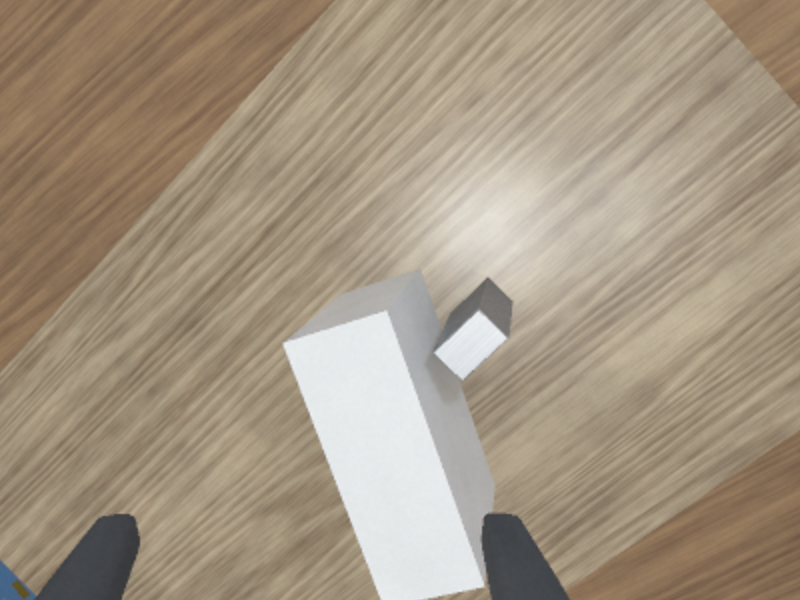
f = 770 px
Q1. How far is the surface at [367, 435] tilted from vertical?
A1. ~90 degrees

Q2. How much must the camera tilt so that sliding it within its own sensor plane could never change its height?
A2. ~15 degrees

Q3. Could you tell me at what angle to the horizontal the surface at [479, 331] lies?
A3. ~1 degree

